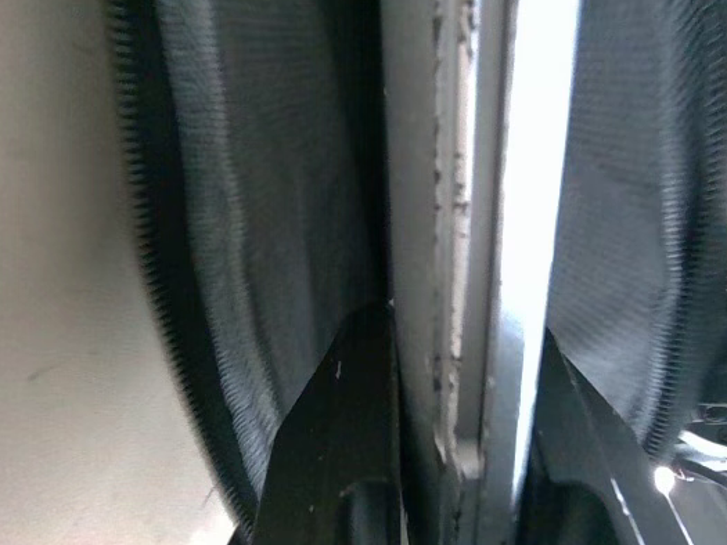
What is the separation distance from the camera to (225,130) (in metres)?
0.070

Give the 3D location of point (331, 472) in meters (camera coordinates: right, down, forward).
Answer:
(-0.003, 0.022, 0.060)

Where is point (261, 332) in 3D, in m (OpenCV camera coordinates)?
(-0.015, 0.009, 0.084)

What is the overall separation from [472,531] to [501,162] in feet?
0.135

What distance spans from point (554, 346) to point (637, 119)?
0.134 ft

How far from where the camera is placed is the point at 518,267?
0.176ft

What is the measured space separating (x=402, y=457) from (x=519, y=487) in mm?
16

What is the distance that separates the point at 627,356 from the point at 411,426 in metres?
0.058

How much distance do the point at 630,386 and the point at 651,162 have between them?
0.046m

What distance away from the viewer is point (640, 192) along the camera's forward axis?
0.295 feet

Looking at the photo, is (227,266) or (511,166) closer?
(511,166)

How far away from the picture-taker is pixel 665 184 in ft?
0.292

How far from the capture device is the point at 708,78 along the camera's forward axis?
0.267ft

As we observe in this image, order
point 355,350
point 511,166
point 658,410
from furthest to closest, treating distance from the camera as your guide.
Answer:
point 658,410 > point 355,350 > point 511,166

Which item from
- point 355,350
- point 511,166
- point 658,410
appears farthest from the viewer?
point 658,410

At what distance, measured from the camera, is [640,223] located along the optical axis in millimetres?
92

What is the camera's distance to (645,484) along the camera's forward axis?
5.8 cm

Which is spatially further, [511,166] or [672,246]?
[672,246]

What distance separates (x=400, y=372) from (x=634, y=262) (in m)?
0.052

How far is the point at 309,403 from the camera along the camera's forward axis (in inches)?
2.66

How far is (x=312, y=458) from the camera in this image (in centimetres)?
6.2

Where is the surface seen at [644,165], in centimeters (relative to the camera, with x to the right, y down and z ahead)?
(4.6, -1.8, 8.8)
